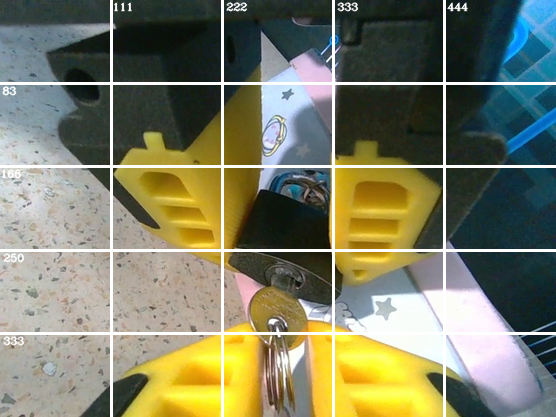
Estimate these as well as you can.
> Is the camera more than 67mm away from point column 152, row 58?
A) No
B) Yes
A) No
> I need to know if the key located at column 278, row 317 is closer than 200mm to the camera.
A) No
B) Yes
B) Yes
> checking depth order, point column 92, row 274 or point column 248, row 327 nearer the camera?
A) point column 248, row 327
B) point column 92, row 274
A) point column 248, row 327
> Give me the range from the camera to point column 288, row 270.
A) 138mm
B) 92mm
B) 92mm
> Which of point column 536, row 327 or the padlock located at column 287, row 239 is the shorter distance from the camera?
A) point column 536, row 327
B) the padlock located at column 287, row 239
B) the padlock located at column 287, row 239
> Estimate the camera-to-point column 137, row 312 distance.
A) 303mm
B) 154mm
B) 154mm
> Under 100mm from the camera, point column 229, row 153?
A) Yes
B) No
A) Yes
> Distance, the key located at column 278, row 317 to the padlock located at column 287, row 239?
21mm
